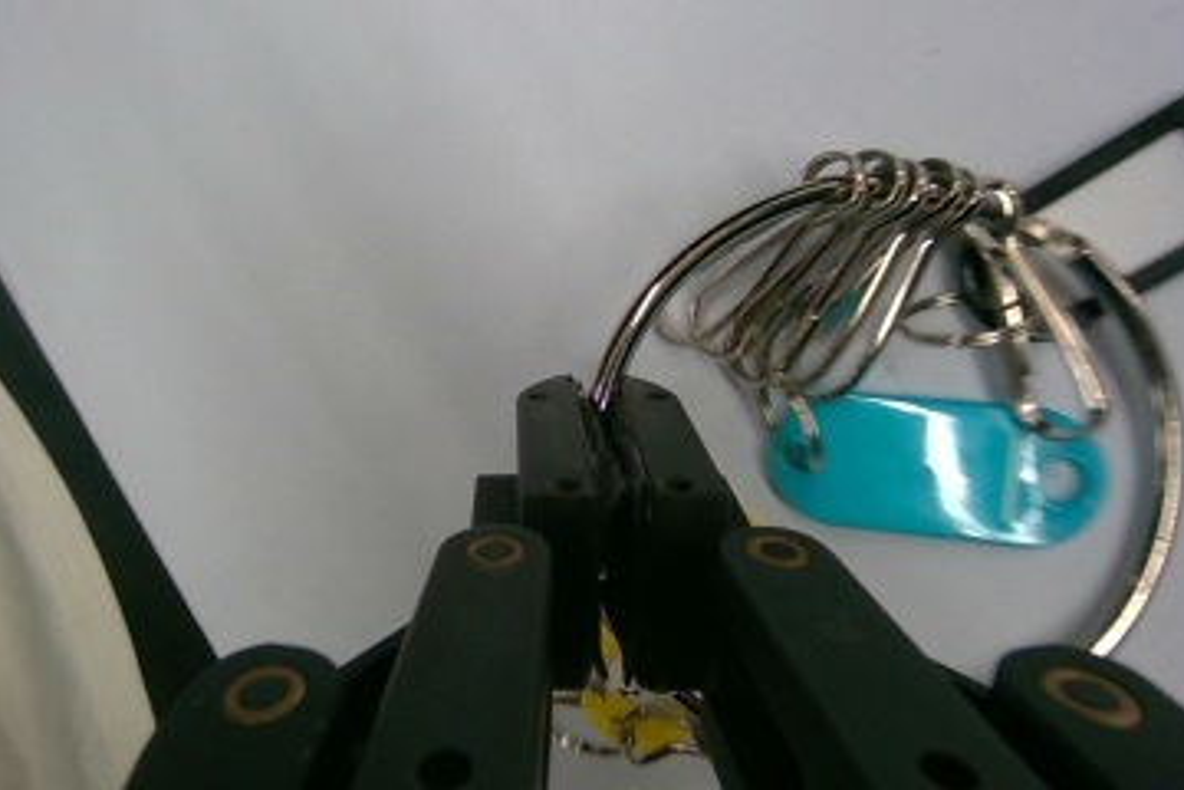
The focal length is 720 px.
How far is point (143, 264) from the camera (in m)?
0.15
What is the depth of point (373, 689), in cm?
6.3
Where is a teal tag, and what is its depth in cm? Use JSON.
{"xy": [935, 469], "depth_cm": 11.3}
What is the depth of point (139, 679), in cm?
24.2
